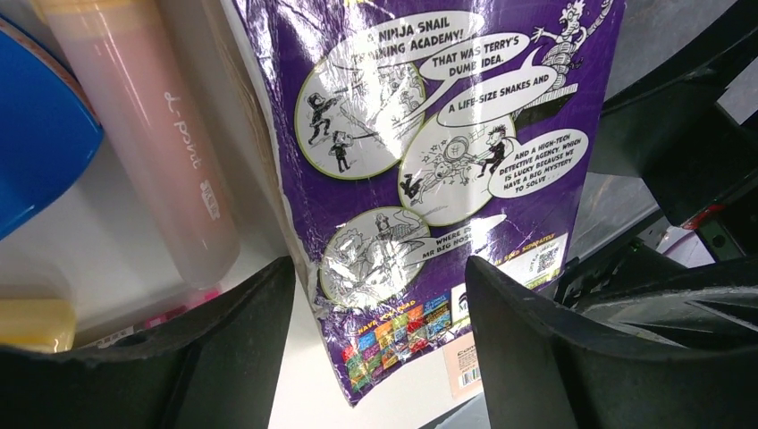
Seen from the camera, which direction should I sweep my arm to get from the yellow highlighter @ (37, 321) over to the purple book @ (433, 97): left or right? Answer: Right.
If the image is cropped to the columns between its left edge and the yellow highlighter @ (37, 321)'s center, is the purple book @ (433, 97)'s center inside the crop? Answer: No.
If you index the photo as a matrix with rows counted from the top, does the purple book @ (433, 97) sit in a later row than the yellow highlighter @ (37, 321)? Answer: No.
